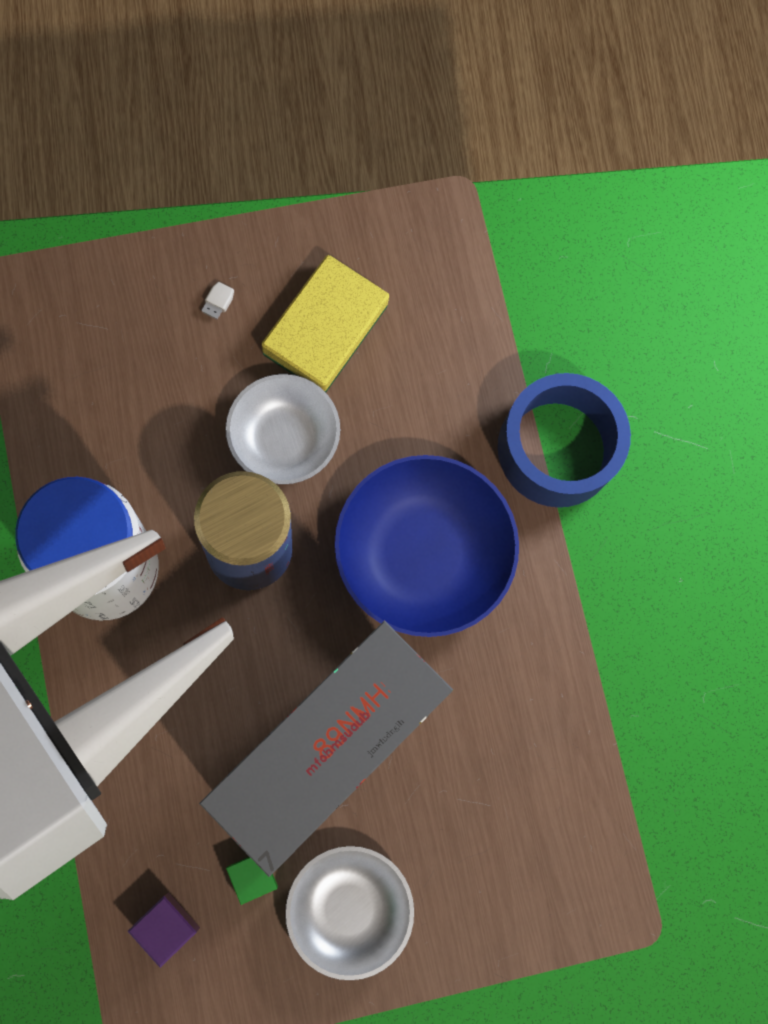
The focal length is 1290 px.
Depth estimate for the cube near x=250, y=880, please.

Roughly 92.1cm from the viewpoint.

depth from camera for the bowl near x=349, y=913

94.3cm or so.

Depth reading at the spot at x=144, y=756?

Maybe 96.2cm.

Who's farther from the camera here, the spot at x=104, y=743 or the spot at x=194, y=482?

Probably the spot at x=194, y=482.

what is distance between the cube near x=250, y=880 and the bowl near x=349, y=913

Best guess: 8.0cm.

